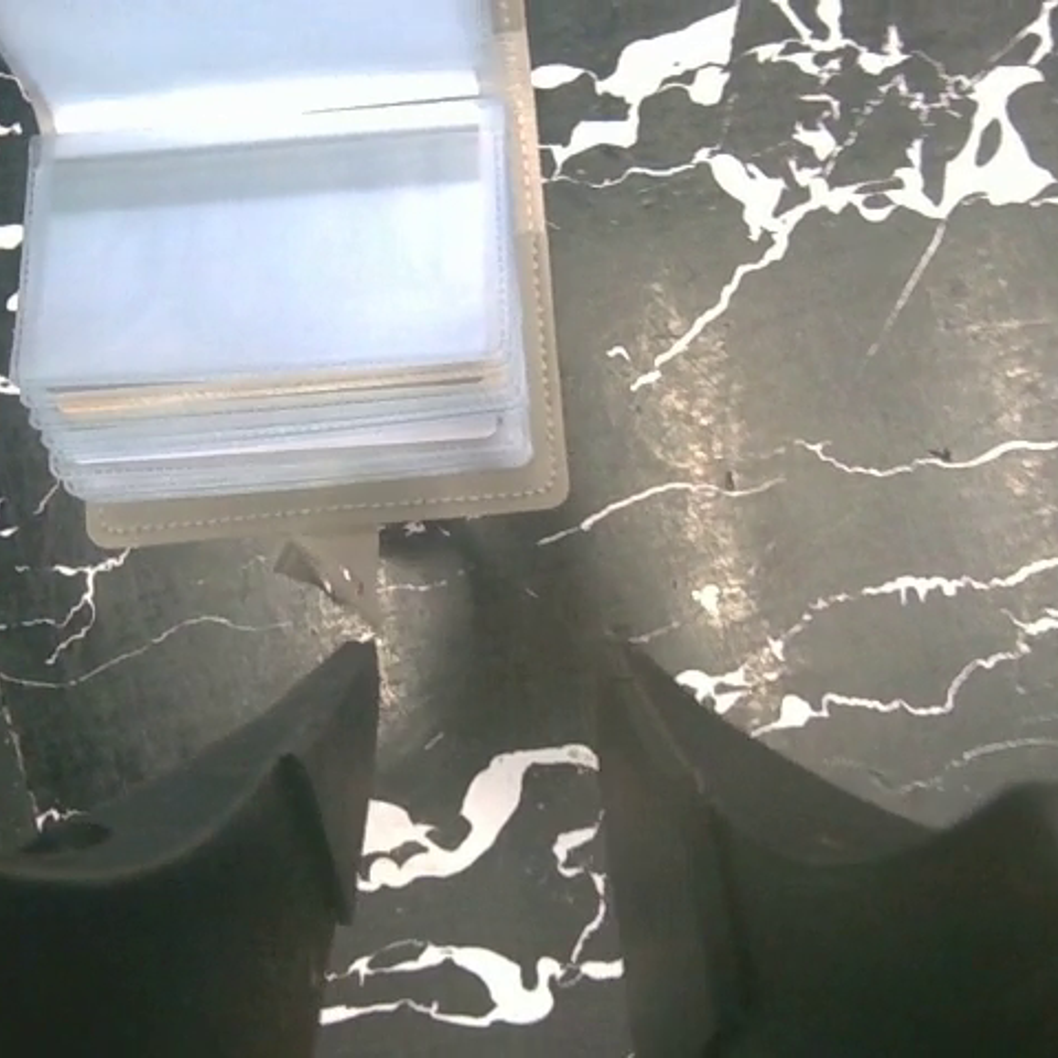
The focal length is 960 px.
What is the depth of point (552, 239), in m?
0.203
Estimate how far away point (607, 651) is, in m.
0.212
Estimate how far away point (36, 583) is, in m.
0.216
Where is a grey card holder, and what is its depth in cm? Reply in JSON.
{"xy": [285, 373], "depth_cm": 17.7}
